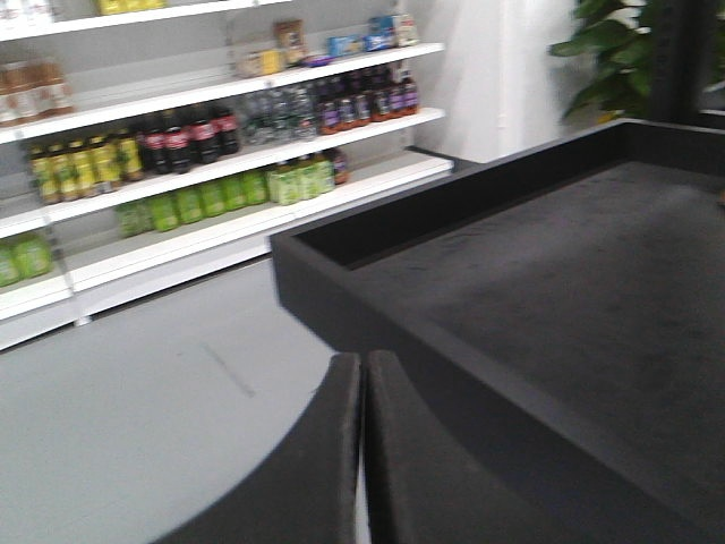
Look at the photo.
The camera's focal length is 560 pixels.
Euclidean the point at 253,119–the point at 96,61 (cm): 66.8
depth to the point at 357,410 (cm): 9.3
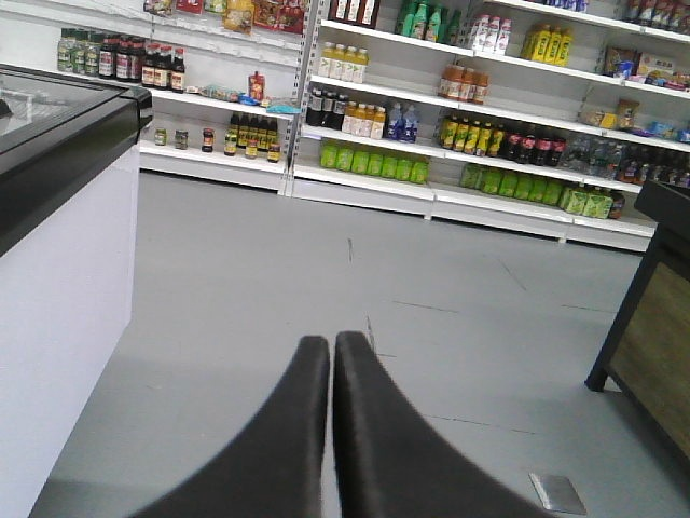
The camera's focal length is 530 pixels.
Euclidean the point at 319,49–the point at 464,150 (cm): 111.0
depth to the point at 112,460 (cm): 124.0
